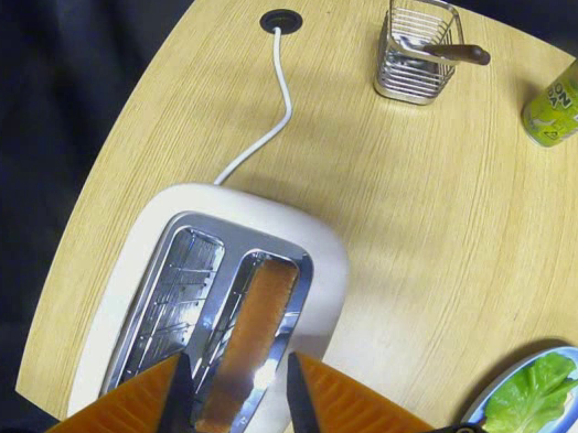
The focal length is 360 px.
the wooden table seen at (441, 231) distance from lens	36 centimetres.
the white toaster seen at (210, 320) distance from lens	19 centimetres.
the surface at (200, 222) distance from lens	20 centimetres.
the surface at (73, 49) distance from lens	59 centimetres.
